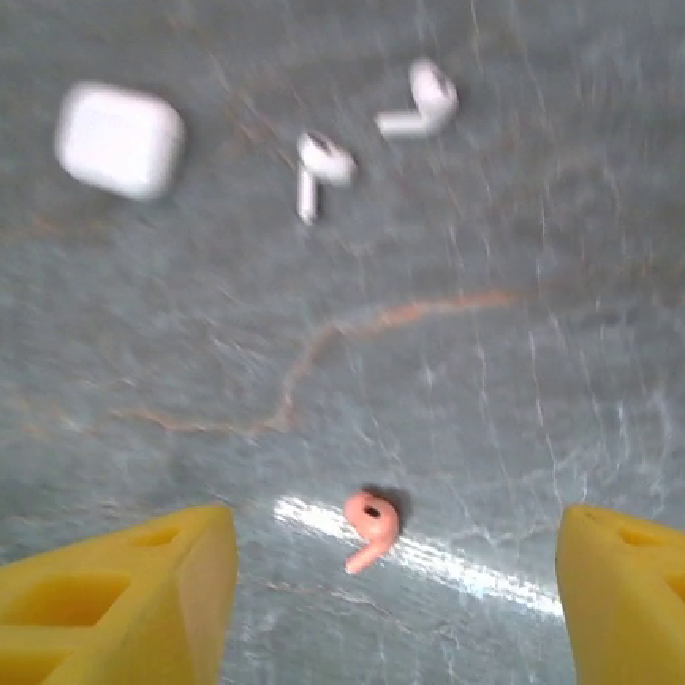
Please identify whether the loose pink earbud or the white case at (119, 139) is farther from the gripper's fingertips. the white case
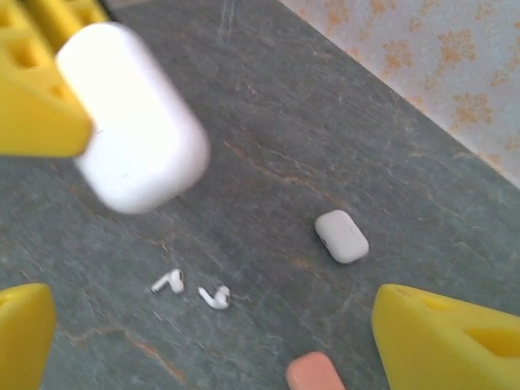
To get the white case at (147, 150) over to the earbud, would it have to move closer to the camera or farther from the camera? farther
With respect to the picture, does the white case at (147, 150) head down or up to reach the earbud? down
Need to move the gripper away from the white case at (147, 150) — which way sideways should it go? right
